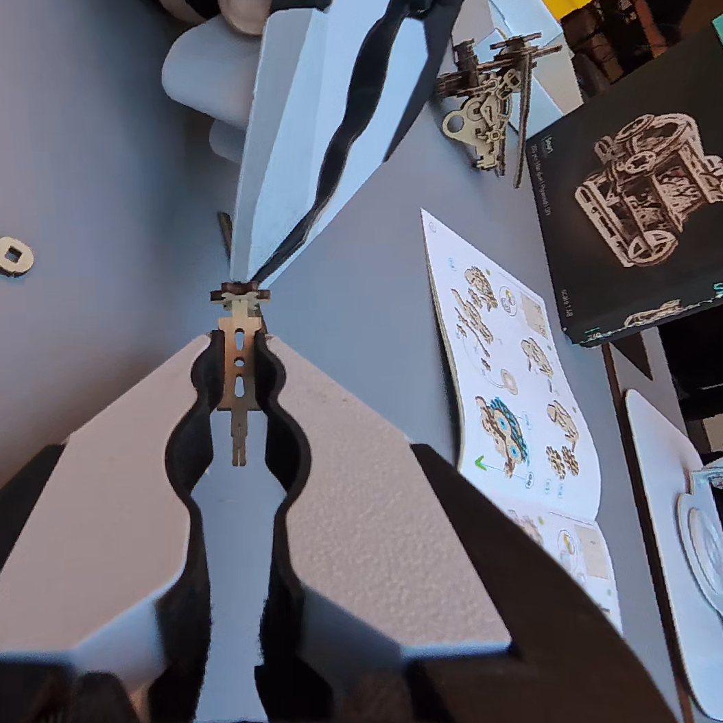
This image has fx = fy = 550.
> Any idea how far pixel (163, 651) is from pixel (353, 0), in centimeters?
distance from pixel (163, 651) to pixel (353, 0) is roughly 14.7 cm
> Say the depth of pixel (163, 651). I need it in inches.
Measured from the camera, pixel (163, 651) is 2.6 in away.
